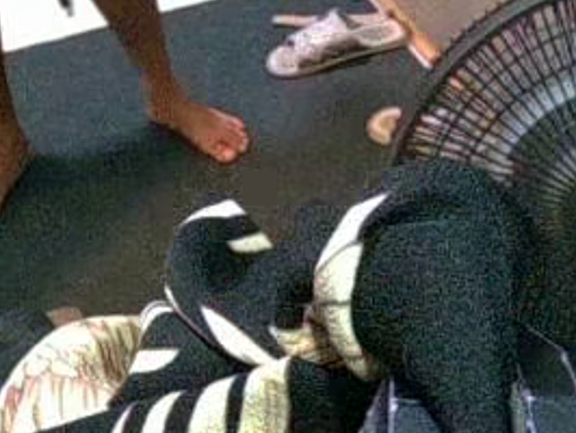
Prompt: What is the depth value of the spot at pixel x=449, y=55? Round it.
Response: In this image, the depth of the spot at pixel x=449, y=55 is roughly 0.56 metres.

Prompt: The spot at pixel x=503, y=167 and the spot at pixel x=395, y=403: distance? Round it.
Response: The spot at pixel x=395, y=403 lies at a distance from the spot at pixel x=503, y=167 of about 0.52 metres.

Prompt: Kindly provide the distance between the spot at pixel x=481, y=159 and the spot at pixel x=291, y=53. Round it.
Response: The direct distance between the spot at pixel x=481, y=159 and the spot at pixel x=291, y=53 works out to 0.83 metres.

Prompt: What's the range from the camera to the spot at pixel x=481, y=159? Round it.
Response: In this image, the depth of the spot at pixel x=481, y=159 is roughly 0.58 metres.

